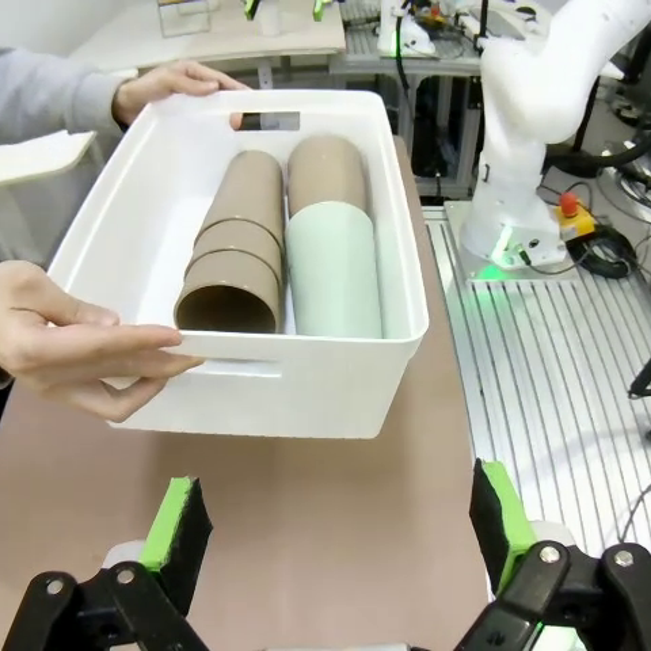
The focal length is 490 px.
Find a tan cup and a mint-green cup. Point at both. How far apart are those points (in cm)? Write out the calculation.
Tan cup: at (324, 166), depth: about 47.1 cm
Mint-green cup: at (331, 233), depth: about 41.0 cm
Offset in the image plane: about 8.3 cm
Depth offset = 47.1 - 41.0 = 6.1 cm
Distance = sqrt(offset in the image plane^2 + depth offset^2) = sqrt(8.3^2 + 6.1^2) = 10.3 cm
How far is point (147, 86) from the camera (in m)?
0.489
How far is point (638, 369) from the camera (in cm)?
72.1
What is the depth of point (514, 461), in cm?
65.0
